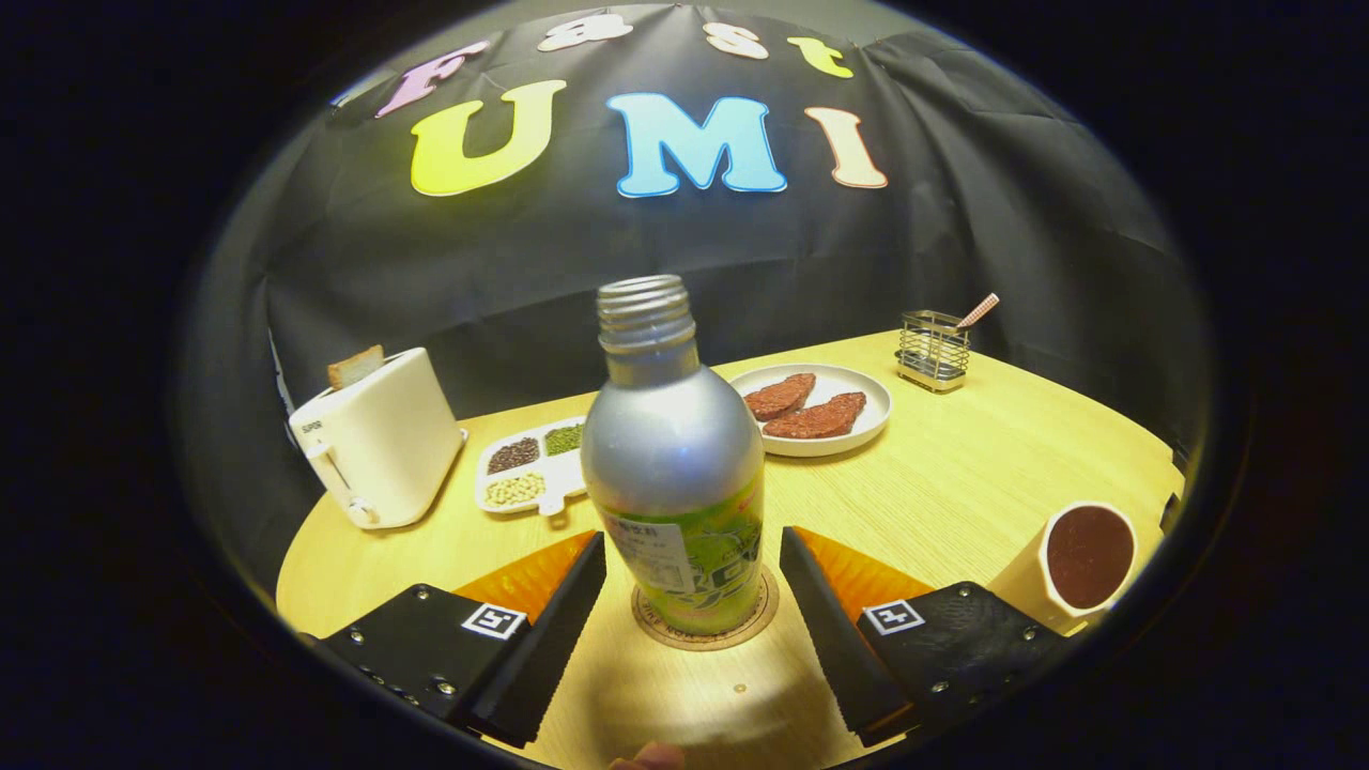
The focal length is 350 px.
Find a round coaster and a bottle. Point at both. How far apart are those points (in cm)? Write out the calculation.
Round coaster: at (672, 637), depth ~ 15.3 cm
Bottle: at (672, 452), depth ~ 9.3 cm
Offset across the image ~ 13.9 cm
Depth offset = 15.3 - 9.3 = 6.0 cm
Distance = sqrt(offset across the image**2 + depth offset**2) = sqrt(13.9**2 + 6.0**2) = 15.1 cm
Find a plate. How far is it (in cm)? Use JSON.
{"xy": [839, 381], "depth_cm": 43.0}
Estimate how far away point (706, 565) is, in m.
0.110
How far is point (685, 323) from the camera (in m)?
0.097
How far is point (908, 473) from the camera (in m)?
0.265
